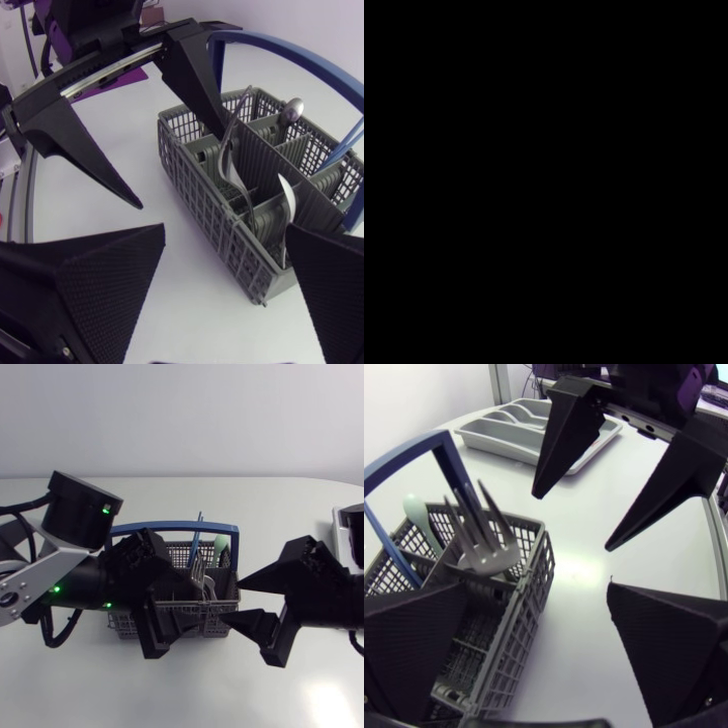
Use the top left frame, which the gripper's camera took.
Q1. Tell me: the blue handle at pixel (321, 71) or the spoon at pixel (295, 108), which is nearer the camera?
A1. blue handle

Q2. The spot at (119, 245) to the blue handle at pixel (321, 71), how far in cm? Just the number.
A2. 14.0

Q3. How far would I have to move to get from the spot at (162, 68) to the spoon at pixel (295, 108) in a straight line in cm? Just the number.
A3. 16.1

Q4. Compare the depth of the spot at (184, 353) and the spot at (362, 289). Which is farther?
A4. spot at (184, 353)

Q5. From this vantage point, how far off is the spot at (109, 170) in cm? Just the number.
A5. 12.1

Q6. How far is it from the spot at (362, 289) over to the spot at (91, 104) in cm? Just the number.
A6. 63.7

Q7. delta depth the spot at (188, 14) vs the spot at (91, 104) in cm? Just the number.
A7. 84.8

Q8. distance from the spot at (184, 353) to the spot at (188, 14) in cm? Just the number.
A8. 184.3

